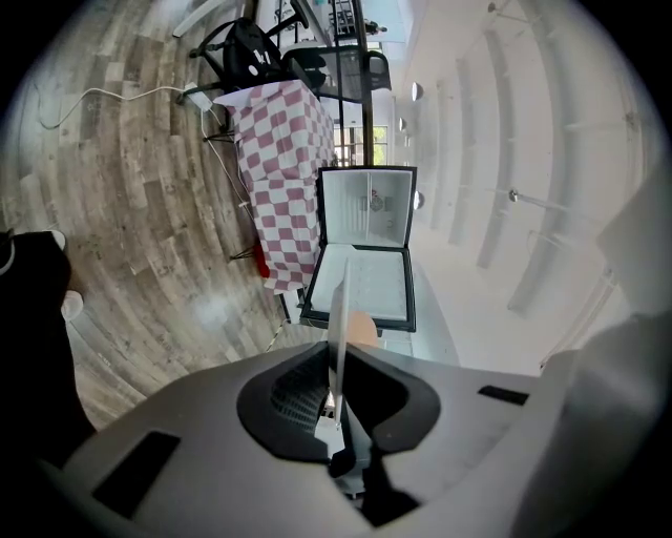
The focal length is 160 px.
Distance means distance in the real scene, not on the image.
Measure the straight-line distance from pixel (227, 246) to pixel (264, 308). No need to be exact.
78 cm
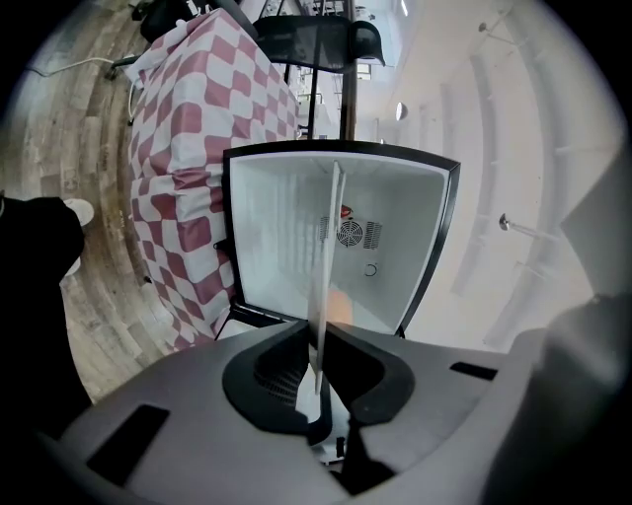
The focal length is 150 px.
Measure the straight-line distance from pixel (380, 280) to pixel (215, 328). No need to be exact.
52 cm
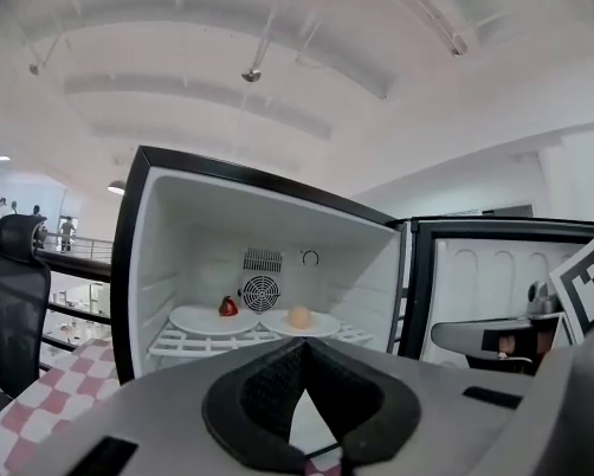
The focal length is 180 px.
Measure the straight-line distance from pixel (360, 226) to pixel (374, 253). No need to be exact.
10 cm
